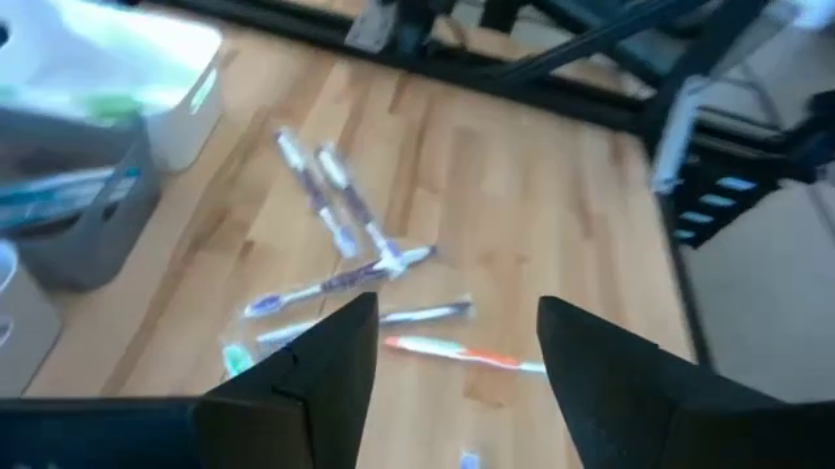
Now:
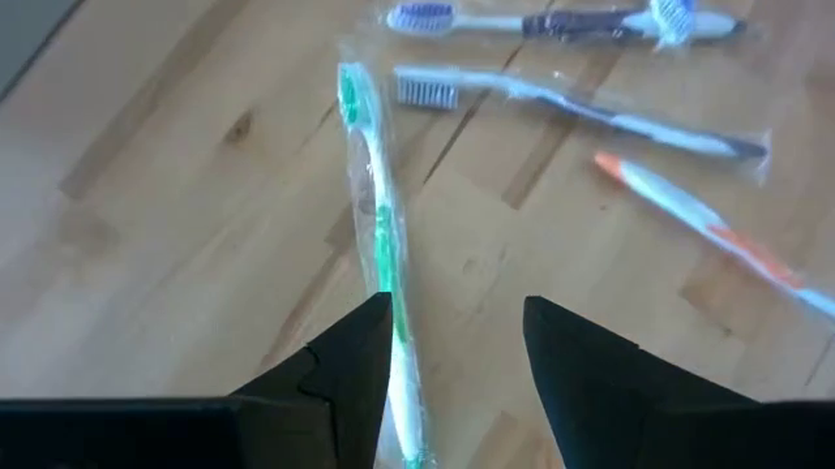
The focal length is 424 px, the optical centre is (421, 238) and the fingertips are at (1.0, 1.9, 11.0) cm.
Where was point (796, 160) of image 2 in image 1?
[491, 301]
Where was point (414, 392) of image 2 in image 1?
out of view
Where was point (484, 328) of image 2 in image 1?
out of view
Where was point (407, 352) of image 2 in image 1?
out of view
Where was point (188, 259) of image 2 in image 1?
out of view
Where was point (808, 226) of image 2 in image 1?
[512, 330]
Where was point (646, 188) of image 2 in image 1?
[417, 346]
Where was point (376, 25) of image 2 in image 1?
[239, 320]
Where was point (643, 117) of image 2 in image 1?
[403, 311]
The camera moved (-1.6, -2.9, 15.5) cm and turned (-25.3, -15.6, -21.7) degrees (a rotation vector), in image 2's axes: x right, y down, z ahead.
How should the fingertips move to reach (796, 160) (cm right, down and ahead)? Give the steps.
Match in image 1: (491, 301)
Lens distortion: small
With the camera's turn undone = (491, 301) rotated by (25.3, 15.6, 21.7) degrees = (625, 159)
Shift in x = 625 − 796 = -171 px
Pixels from centre = 625 − 421 = 204 px
Depth = (focal length × move right − pixels from centre × move ahead) / shift = (424 × (-1.6) − 204 × 15.5) / (-171) = (-678.4 − 3162) / (-171) = -3840.4 / (-171) = 22.5 cm
Right of the camera ≈ 20.2 cm
Down from the camera ≈ -4.2 cm
From the fingertips = (right, down, depth) − fingertips = (20.2, -4.2, 22.5) − (1.0, 1.9, 11.0) = (19.2, -6.1, 11.5) cm
Is that point where the fingertips would close? no
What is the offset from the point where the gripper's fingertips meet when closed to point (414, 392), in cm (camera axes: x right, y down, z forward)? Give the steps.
Match in image 1: out of view, so can't triangulate
Depth ≈ 18.8 cm
Right of the camera = (x − centre x) × depth / focal length = (414 − 421) × 18.8 / 424 = -0.3 cm
Down from the camera = (y − centre y) × depth / focal length = (392 − 238) × 18.8 / 424 = 6.8 cm
From the fingertips = (right, down, depth) − fingertips = (-0.3, 6.8, 18.8) − (1.0, 1.9, 11.0) = (-1.3, 4.9, 7.8) cm
Is that point where the fingertips would close? no
